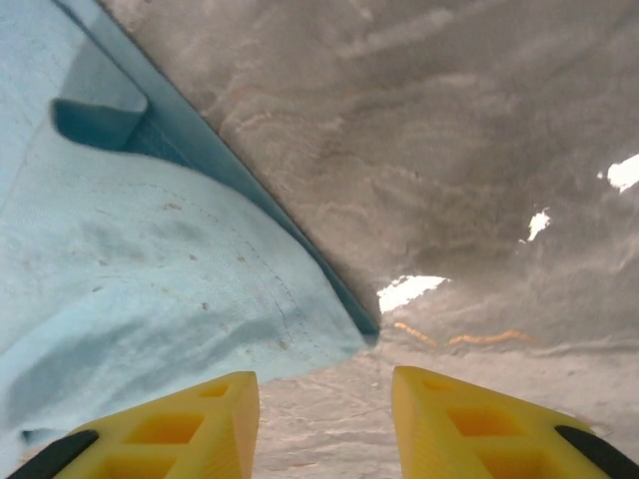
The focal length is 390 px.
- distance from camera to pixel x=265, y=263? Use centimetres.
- 12.1 cm
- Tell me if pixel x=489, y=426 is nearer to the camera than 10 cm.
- Yes
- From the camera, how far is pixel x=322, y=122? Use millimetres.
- 98 mm
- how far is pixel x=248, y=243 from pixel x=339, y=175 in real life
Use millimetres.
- 37 mm
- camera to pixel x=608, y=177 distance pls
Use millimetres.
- 86 mm
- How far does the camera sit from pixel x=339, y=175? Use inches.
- 4.1 in
